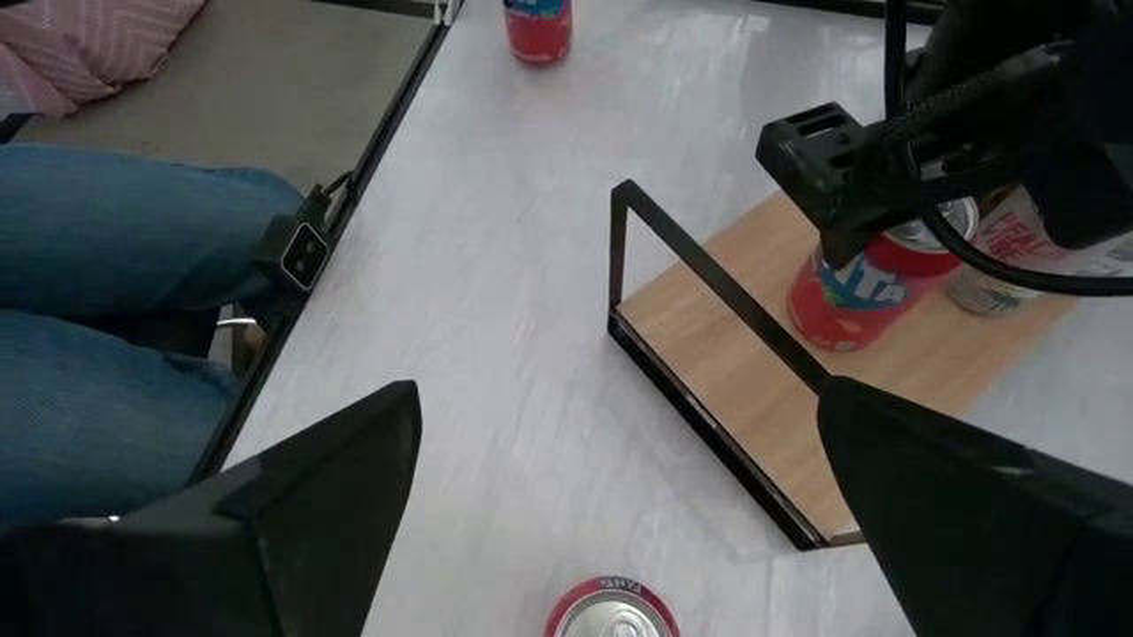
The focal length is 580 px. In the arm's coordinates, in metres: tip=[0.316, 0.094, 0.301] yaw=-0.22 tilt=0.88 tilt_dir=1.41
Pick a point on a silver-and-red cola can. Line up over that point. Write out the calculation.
Silver-and-red cola can: at (608, 609)
Spot straight below the gripper: (605, 579)
Gap right in the image ≈ -0.001 m
Gap up in the image ≈ -0.024 m
Image right, in the arm's axes = (cos(yaw), sin(yaw)) = (cos(-0.22), sin(-0.22)) = (0.976, -0.218)
Image up, in the arm's axes = (-sin(yaw), cos(yaw)) = (0.218, 0.976)
Move = gap right × image right + gap up × image up = -0.001 × (0.976, -0.218) + (-0.024) × (0.218, 0.976) = (-0.006, -0.023) m
New position = tip + move = (0.316, 0.094) + (-0.006, -0.023) = (0.310, 0.071) m
Distance to move = √((-0.006)² + (-0.023)²) = 0.024 m
Already lined up (within 0.02 m)? 0.024 ≥ 0.02, so no
